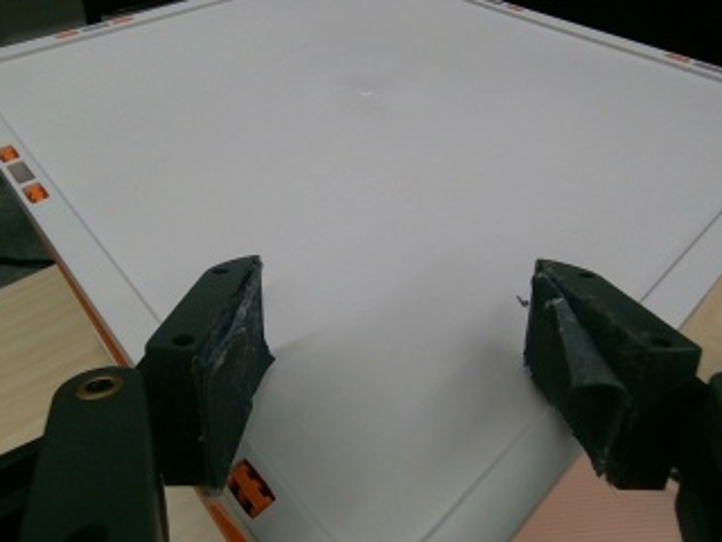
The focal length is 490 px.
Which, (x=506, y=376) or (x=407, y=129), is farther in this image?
(x=407, y=129)

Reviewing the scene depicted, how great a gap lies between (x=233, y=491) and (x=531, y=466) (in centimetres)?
4.6

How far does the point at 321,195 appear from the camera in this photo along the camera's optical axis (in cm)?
13.0

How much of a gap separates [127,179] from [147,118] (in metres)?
0.042

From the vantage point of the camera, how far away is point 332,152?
0.495ft

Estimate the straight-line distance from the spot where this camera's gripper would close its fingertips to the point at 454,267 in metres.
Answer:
0.016

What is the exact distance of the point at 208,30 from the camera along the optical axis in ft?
0.733

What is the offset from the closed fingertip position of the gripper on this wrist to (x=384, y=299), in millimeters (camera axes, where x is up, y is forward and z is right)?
(2, -15, -4)

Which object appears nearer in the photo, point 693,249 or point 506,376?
point 506,376

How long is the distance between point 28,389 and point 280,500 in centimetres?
28.4

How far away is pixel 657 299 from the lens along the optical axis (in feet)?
0.330

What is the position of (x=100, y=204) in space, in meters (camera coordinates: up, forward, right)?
(0.018, 0.128, -0.069)

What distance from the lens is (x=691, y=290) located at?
0.102 m

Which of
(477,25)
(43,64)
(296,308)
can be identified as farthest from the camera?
(477,25)

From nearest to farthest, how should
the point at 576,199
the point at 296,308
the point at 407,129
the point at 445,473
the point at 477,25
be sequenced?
the point at 445,473 → the point at 296,308 → the point at 576,199 → the point at 407,129 → the point at 477,25

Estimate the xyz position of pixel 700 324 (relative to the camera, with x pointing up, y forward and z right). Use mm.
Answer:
(-36, 330, 229)

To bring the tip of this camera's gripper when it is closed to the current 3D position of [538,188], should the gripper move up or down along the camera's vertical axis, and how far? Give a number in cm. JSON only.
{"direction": "up", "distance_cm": 3.0}

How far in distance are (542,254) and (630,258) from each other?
0.77 inches

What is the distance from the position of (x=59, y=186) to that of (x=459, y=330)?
0.382 feet

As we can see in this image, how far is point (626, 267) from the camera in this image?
0.107 meters

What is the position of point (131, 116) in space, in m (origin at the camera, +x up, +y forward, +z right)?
(0.054, 0.170, -0.080)

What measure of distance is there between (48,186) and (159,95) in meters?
0.065

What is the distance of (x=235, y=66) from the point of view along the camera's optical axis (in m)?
0.197

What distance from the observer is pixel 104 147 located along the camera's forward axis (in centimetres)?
15.5

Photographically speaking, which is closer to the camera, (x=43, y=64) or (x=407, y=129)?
(x=407, y=129)

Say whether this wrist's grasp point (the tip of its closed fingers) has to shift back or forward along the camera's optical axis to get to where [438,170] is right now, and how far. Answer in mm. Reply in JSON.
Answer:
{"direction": "forward", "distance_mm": 28}

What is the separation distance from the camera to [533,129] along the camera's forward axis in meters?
0.163
